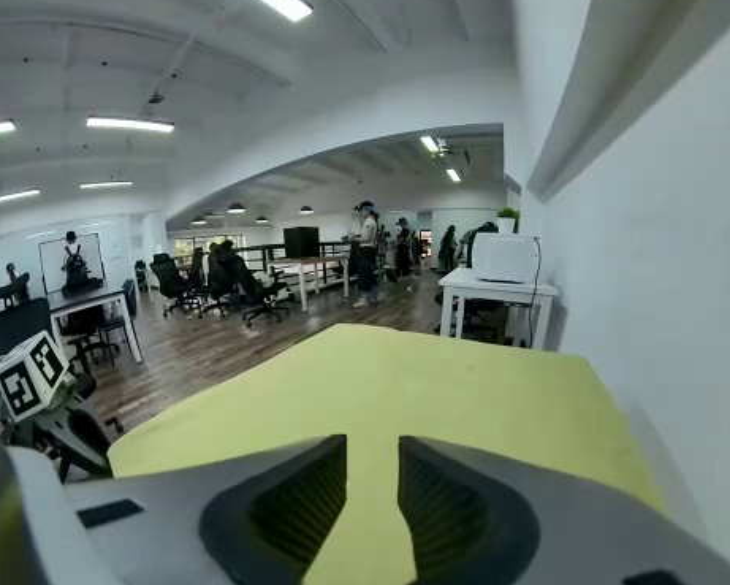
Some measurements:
need distance point (281, 216) to point (159, 238)
Report lengths in meters. Answer in a sentence. Answer: Between point (281, 216) and point (159, 238), the distance is 3.35 m.
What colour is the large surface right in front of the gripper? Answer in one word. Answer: Yellow
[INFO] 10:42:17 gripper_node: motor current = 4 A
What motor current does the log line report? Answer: The log line reports a motor current of 4 A.
Q: distance between point (296, 130) and the tablecloth at (391, 393)? Report lengths in meters. Answer in a sentence. Answer: The segment joining point (296, 130) and the tablecloth at (391, 393) has a length of 3.58 m.
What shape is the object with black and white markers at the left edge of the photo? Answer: It is shaped like a cube.
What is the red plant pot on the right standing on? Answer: The pot is white, not red; it's on a white box-shaped appliance.
